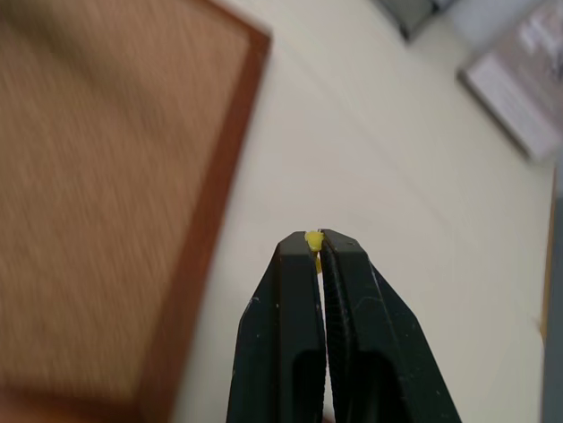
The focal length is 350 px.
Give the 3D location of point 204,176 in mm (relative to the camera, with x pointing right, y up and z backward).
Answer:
(-45, 20, -206)

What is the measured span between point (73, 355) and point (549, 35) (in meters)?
0.611

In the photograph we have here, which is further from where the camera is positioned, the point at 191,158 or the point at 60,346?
the point at 191,158

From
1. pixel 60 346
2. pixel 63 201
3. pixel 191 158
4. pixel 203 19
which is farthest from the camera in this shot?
pixel 203 19

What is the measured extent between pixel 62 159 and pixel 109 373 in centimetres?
10.2

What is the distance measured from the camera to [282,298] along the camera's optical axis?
2.64 inches

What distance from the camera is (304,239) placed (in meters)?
0.090

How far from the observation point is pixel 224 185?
0.210m

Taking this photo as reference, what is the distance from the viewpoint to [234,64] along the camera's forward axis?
0.858ft

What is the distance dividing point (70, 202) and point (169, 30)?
0.491 feet

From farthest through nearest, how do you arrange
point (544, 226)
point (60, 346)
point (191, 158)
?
1. point (544, 226)
2. point (191, 158)
3. point (60, 346)

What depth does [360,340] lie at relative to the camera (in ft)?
0.197

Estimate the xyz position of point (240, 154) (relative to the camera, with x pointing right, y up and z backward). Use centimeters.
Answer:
(-2.7, 3.7, -22.6)

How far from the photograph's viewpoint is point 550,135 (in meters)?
0.484

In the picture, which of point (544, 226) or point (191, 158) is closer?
point (191, 158)

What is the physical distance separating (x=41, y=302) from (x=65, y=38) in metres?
0.151

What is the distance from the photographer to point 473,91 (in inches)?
19.79

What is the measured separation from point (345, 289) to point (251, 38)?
26.8 centimetres

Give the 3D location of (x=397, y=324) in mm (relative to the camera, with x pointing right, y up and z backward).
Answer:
(22, -21, -65)

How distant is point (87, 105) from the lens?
0.615ft

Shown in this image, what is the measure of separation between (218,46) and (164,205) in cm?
14.4

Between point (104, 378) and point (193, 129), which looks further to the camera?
point (193, 129)

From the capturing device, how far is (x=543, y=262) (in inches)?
16.62
